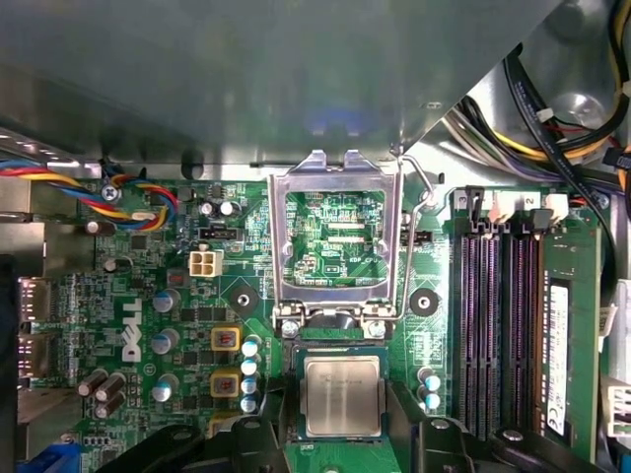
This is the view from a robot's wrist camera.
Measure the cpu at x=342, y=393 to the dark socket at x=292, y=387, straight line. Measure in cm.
About 2.0 cm.
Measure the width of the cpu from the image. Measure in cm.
About 2.9 cm.
